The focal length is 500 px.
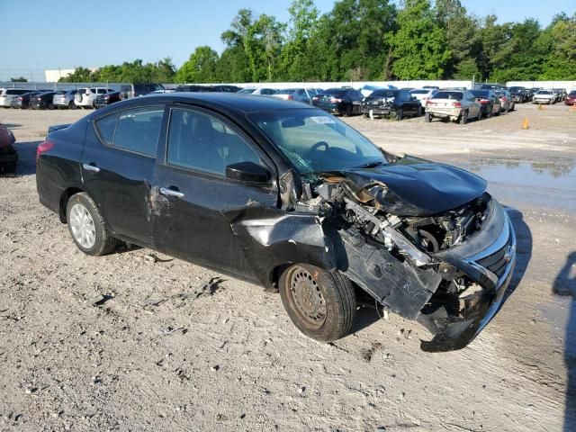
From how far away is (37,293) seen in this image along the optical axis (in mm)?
4516

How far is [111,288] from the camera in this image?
15.2 feet

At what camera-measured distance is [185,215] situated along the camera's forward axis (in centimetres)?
414

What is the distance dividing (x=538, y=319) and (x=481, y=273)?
1.18m

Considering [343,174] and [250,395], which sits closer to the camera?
[250,395]

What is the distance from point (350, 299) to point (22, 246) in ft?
13.8

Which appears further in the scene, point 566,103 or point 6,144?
point 566,103

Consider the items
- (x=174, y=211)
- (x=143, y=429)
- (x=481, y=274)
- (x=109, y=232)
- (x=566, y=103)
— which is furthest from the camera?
(x=566, y=103)

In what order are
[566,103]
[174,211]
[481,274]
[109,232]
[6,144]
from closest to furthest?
1. [481,274]
2. [174,211]
3. [109,232]
4. [6,144]
5. [566,103]

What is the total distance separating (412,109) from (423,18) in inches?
2207

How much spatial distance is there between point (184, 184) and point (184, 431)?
204 cm

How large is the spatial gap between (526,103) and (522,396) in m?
55.2

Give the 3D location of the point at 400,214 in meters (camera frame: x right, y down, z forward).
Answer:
(0.76, -0.01, 3.33)

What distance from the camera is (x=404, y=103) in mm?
27828

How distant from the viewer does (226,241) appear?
394 centimetres

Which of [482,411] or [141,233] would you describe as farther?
[141,233]

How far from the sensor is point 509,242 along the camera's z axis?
13.0ft

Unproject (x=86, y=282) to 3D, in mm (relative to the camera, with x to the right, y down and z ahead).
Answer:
(-1927, 634, 4754)

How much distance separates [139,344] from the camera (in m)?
3.68

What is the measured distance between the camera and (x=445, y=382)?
10.6 ft

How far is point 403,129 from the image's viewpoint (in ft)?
73.0

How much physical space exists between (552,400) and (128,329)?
3001 mm

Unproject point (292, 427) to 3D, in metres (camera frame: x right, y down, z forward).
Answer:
(0.02, 1.20, 2.82)
